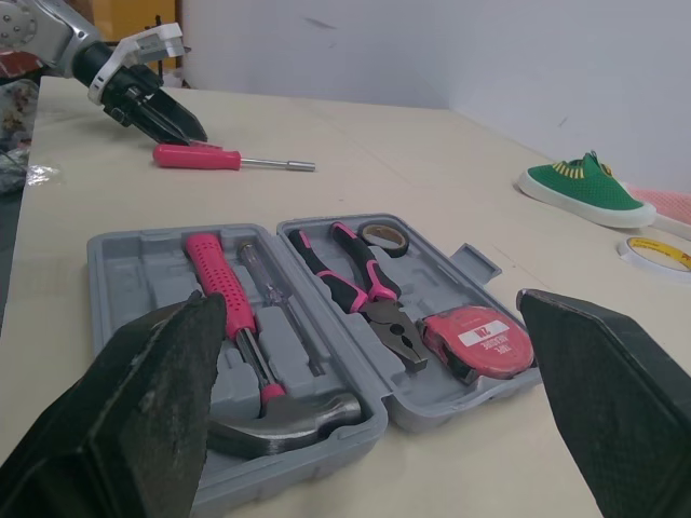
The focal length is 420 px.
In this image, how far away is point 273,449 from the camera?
18.3 cm

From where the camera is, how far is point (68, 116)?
48.7 centimetres

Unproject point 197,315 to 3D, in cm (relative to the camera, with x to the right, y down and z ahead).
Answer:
(-2.9, 1.1, 8.1)

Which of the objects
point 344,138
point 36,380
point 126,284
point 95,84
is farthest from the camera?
point 344,138

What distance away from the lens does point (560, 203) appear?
0.56m

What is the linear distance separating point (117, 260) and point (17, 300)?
57mm

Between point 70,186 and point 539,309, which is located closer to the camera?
point 539,309

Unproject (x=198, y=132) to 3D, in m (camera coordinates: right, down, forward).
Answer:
(-0.165, -0.140, 0.470)

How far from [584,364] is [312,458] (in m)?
0.13

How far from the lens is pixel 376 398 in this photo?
0.21 metres

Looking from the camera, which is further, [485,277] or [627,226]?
[627,226]

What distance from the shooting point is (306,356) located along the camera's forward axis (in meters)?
0.23

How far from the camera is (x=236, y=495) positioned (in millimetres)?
162

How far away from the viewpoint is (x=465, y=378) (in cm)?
24.4

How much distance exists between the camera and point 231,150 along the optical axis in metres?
0.50

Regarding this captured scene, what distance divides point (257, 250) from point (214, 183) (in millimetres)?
143

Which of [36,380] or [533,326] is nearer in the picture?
[533,326]

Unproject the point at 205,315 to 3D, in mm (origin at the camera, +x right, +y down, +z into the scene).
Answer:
(-29, 12, 86)

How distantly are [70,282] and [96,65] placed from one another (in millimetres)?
288

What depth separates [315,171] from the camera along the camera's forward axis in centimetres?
49.9

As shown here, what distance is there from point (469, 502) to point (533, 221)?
1.271ft

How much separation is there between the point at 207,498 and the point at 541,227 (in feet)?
1.50

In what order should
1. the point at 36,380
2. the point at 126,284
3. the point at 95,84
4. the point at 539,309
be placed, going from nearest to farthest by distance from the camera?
the point at 539,309
the point at 36,380
the point at 126,284
the point at 95,84
